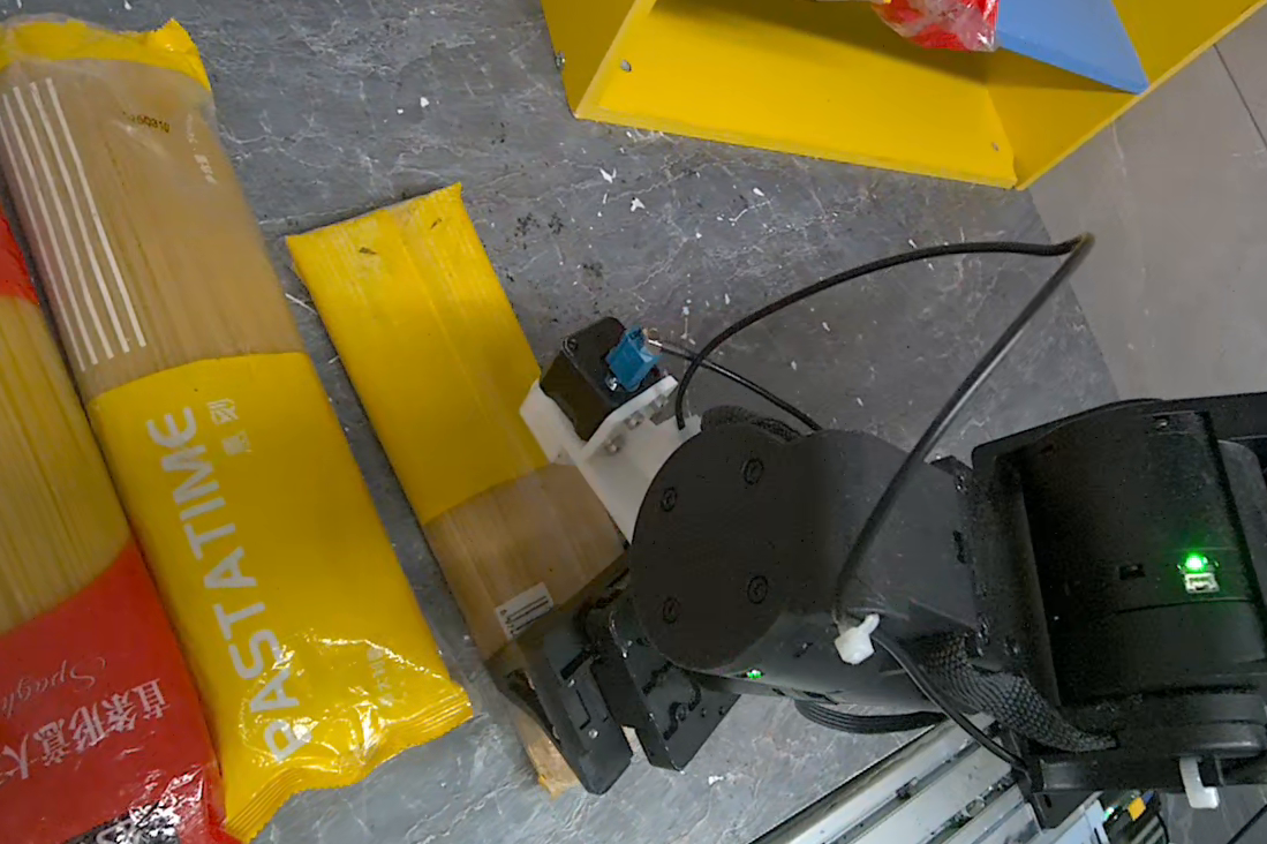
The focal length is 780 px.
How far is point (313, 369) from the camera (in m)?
0.335
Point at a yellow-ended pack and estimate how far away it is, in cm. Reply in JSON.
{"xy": [285, 587], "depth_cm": 29.2}
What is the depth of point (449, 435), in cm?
35.2
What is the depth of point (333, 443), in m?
0.326
